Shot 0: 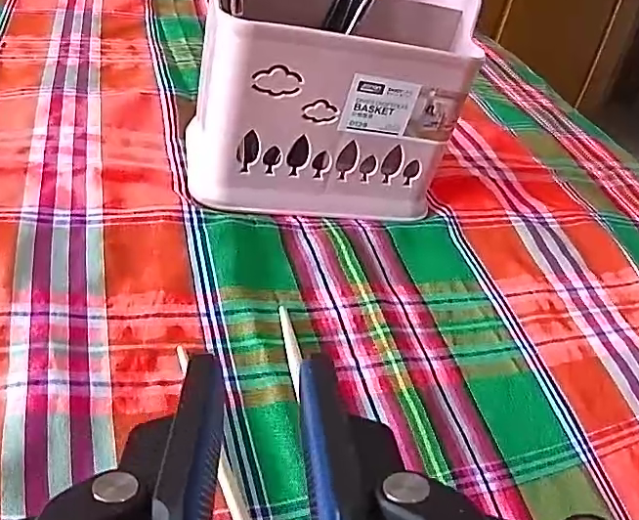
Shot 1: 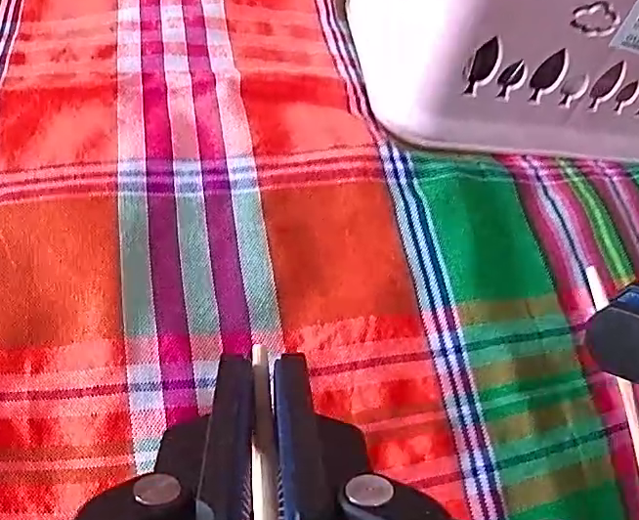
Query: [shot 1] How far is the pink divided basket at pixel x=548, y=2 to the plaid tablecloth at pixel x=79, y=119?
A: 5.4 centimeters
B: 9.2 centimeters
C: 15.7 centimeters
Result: C
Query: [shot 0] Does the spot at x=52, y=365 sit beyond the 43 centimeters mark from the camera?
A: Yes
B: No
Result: B
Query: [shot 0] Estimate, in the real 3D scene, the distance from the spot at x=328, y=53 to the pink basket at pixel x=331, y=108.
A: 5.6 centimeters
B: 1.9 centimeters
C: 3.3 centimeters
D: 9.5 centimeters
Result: C
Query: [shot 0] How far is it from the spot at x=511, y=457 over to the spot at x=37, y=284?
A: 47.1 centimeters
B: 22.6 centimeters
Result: B
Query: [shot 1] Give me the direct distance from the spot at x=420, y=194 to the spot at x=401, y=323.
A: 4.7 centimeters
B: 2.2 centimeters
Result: A
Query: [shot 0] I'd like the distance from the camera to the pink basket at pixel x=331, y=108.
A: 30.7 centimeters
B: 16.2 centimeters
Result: A
